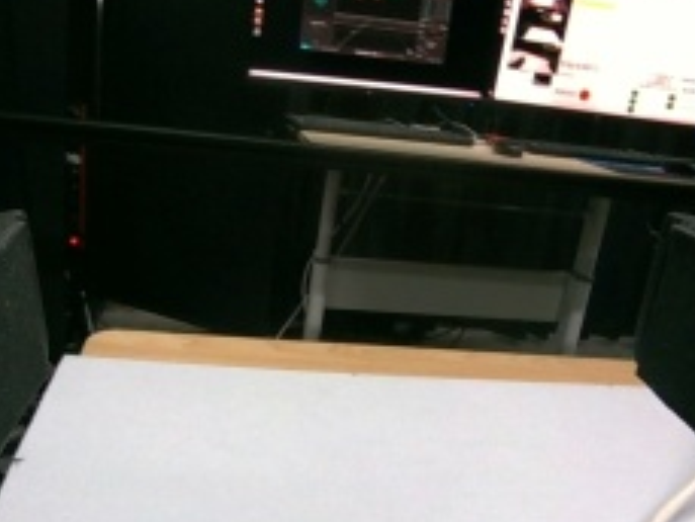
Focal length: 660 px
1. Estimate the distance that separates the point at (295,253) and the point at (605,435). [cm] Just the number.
175.7
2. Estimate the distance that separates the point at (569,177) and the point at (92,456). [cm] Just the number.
116.3
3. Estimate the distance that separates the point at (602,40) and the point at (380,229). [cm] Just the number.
94.0
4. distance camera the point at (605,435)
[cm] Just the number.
45.0
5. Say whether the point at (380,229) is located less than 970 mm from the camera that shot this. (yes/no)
no
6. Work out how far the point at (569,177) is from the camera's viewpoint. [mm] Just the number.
1320
